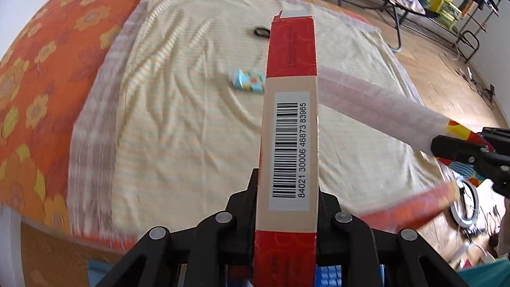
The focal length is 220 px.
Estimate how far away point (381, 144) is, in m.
0.322
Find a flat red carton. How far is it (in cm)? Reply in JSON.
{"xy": [290, 123], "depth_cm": 8.1}
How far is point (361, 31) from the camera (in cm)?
53.0
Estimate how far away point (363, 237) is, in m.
0.066
